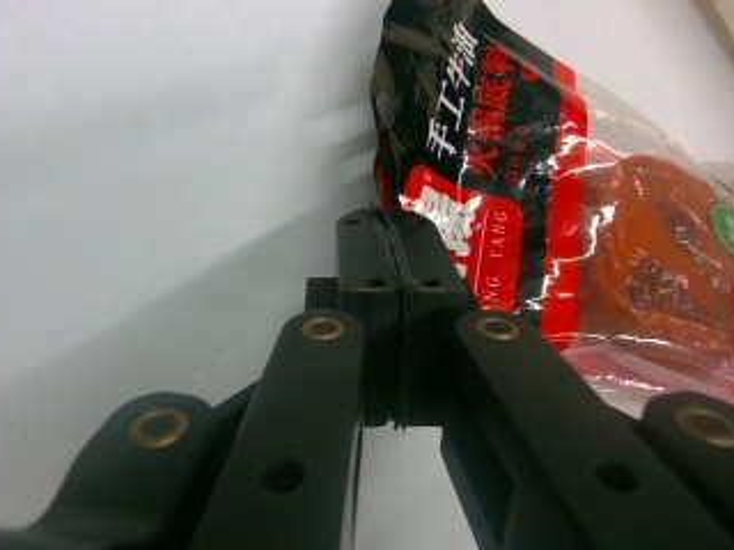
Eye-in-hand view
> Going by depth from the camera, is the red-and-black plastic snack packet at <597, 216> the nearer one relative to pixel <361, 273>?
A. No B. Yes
A
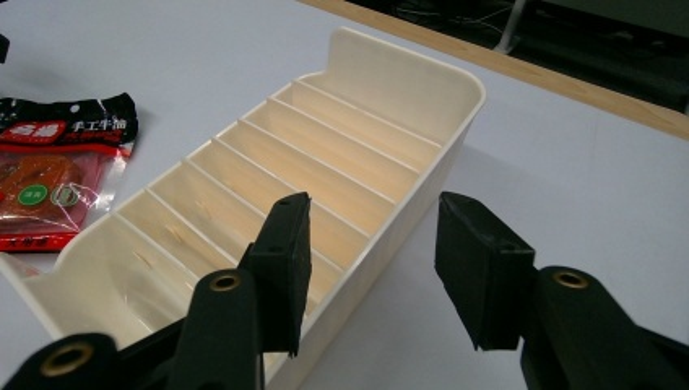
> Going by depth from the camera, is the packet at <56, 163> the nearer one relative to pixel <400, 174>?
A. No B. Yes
A
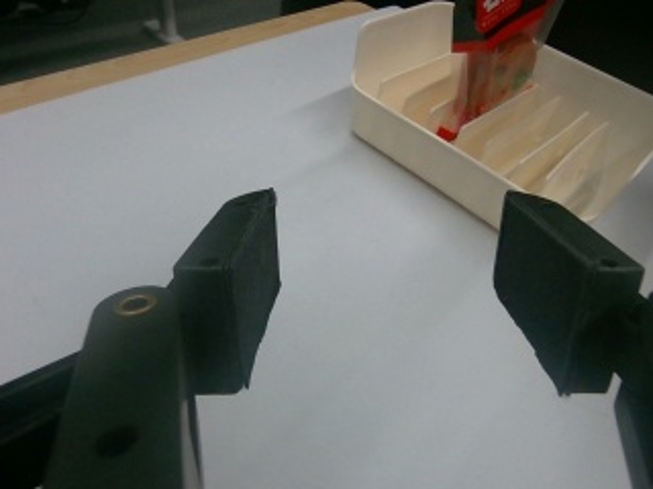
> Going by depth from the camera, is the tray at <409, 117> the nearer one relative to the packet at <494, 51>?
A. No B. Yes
A
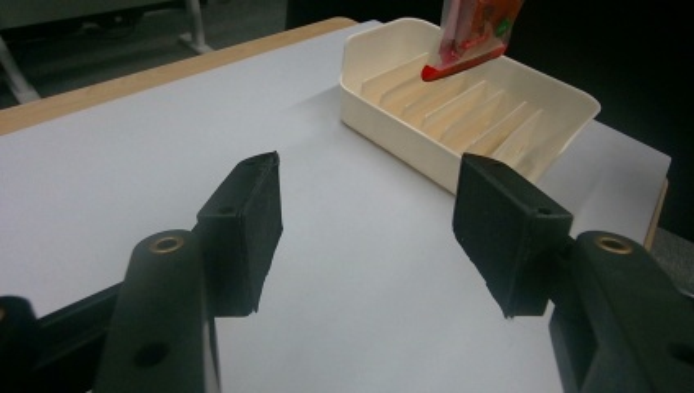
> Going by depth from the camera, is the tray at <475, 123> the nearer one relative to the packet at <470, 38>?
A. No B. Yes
A
